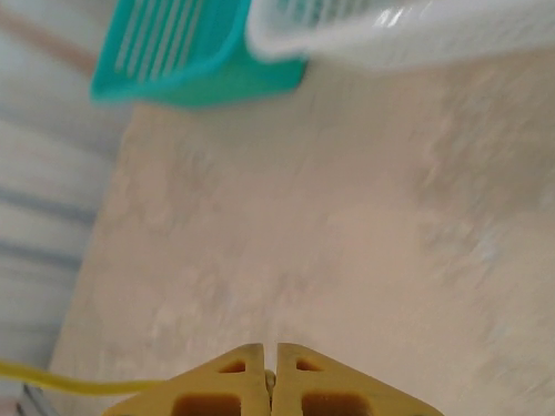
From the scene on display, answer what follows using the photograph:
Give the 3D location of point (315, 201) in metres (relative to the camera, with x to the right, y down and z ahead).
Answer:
(0.031, -0.005, 0.358)

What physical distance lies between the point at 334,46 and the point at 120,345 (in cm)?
41.2

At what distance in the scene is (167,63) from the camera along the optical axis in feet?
1.76

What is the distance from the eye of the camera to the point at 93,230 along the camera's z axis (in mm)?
630

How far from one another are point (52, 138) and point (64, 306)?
0.859 feet

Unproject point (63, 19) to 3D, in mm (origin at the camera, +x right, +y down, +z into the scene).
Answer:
(-315, -278, 637)

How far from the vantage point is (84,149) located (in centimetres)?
67.8

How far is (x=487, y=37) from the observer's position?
25.2cm

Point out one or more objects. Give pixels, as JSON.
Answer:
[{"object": "thin yellow cable", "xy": [9, 376]}]

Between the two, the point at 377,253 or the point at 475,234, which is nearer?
the point at 475,234

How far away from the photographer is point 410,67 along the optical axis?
32.6 cm

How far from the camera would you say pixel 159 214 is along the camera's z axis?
518 mm

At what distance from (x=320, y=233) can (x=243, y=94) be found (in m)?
0.17

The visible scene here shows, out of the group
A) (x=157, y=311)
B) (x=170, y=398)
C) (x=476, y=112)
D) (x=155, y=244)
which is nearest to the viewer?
(x=170, y=398)

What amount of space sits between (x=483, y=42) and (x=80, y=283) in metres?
0.57

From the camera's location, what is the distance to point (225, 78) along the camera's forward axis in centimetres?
37.2

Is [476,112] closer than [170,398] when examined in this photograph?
No

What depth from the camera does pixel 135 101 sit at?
65.1cm
